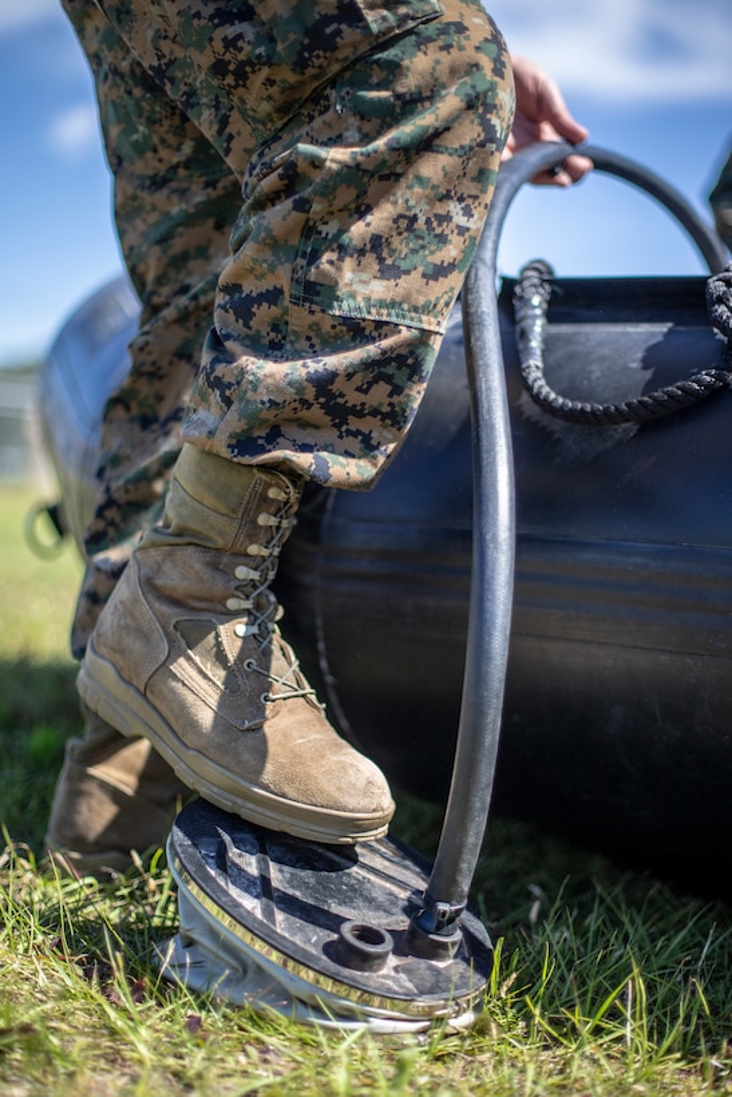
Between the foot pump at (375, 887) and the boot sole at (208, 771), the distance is 0.17 metres.
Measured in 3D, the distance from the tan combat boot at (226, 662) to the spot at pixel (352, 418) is 0.23 metres.
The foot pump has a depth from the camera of 1.25 metres.
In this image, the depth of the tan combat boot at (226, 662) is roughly 1.29 metres.
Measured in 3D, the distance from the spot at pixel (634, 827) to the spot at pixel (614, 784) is 0.05 metres.
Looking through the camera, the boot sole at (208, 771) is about 1.26 metres away.
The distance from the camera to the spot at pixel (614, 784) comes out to 1.34 metres.
